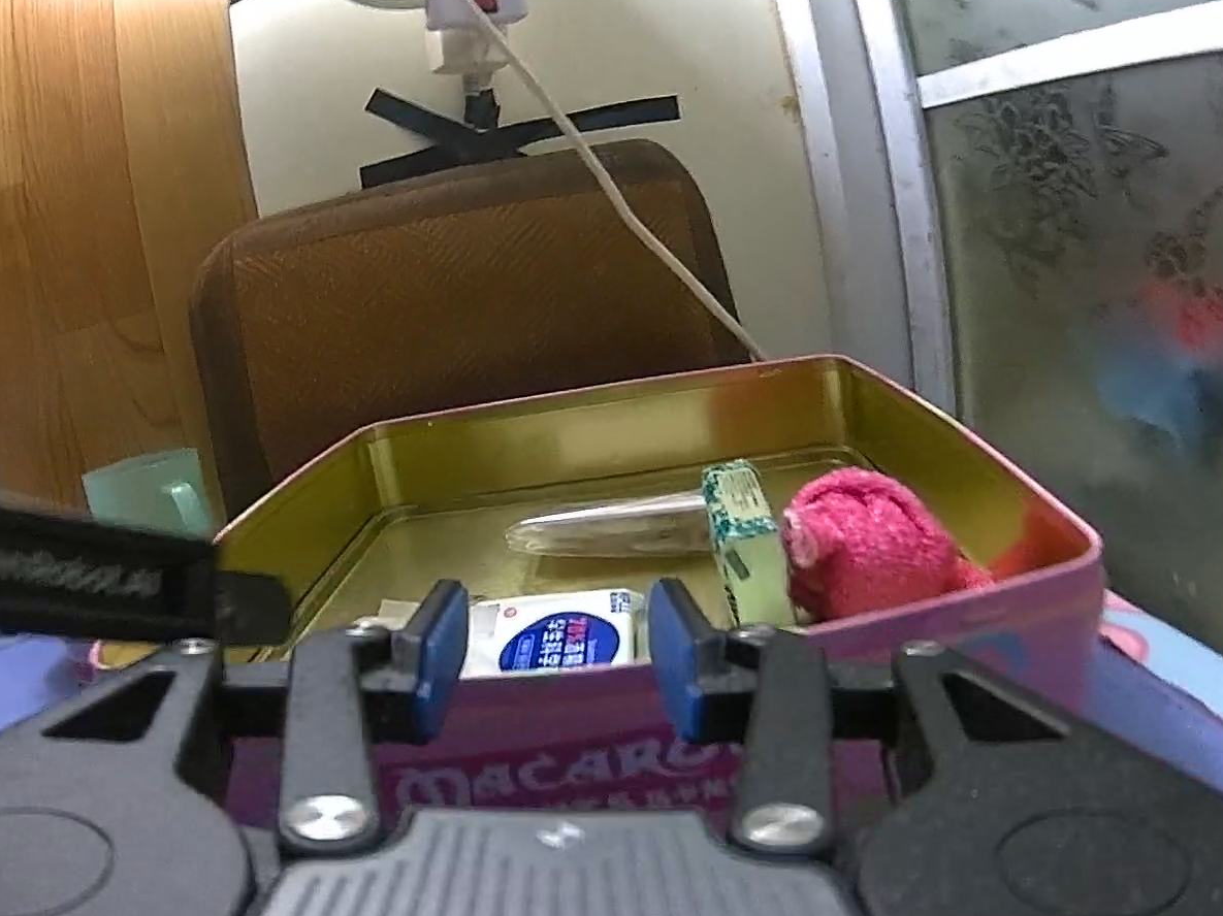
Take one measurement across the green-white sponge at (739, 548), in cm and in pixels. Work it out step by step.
Real size ≈ 2.2 cm
Edge pixels: (714, 554), (779, 539)
Size in pixels = sqrt((779 - 714)^2 + (554 - 539)^2) = 67 px
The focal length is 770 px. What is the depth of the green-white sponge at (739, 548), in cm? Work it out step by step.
Depth = focal length * real size / size in pixels = 770 * 2.2 / 67 = 25.3 cm
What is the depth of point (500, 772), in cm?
17.3
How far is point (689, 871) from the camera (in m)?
0.051
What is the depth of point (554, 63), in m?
0.507
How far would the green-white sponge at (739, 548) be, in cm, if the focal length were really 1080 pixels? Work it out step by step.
Depth = focal length * real size / size in pixels = 1080 * 2.2 / 67 = 35.5 cm
